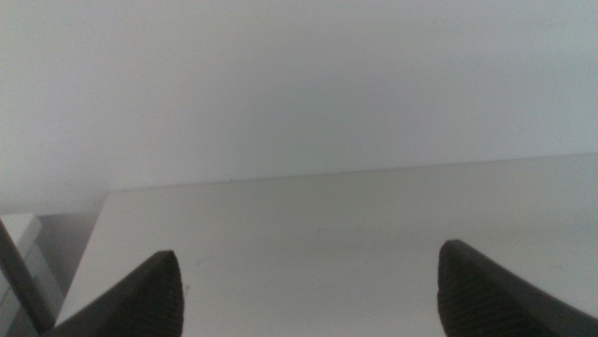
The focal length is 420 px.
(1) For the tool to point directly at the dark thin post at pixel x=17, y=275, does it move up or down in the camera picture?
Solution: down
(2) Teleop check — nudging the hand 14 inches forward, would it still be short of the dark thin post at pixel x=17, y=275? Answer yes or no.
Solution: no
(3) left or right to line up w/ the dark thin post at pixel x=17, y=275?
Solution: left
